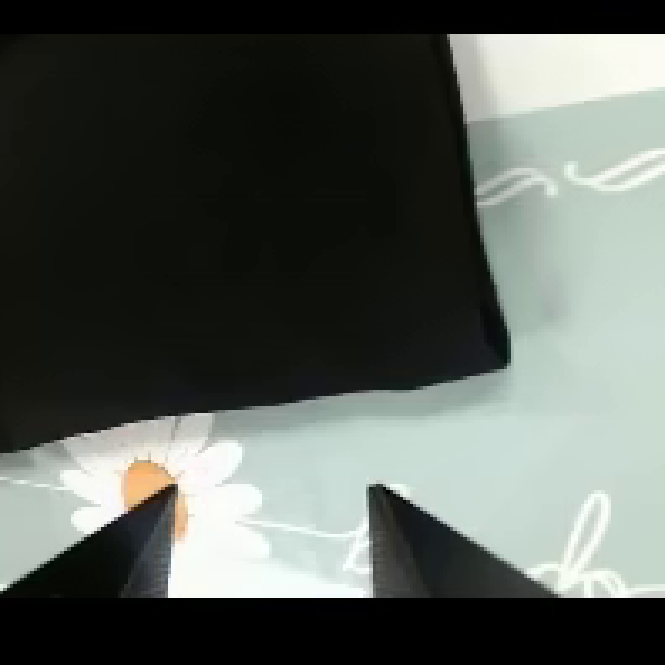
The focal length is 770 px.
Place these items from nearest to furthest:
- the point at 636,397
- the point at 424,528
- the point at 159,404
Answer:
the point at 424,528, the point at 636,397, the point at 159,404

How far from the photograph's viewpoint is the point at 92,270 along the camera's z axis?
298 mm

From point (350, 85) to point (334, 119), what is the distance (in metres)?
0.01

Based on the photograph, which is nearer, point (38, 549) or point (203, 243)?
point (203, 243)

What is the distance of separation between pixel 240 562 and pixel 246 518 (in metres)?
0.02

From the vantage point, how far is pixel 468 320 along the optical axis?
0.23 meters

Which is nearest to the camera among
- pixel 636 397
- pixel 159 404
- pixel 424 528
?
pixel 424 528

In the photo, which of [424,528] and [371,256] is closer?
[424,528]

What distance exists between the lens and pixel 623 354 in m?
0.22

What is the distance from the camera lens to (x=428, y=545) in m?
0.16

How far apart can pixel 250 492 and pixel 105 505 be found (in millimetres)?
87

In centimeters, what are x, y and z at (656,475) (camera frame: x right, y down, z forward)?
(9.0, 4.0, 22.3)

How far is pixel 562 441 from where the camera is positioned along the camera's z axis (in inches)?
9.20

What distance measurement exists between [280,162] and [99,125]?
7.6cm

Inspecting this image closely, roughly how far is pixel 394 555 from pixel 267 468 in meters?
0.13

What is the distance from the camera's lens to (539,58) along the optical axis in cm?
21.6

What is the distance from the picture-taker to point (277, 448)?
0.29 metres

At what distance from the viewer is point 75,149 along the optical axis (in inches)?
11.11

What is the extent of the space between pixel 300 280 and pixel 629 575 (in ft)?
0.44

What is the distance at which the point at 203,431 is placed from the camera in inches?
12.05

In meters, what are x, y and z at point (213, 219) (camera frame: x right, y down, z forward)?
(-0.041, -0.039, 0.264)

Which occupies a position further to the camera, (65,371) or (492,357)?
(65,371)

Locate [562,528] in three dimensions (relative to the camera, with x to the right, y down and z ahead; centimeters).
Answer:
(7.0, 6.0, 24.0)
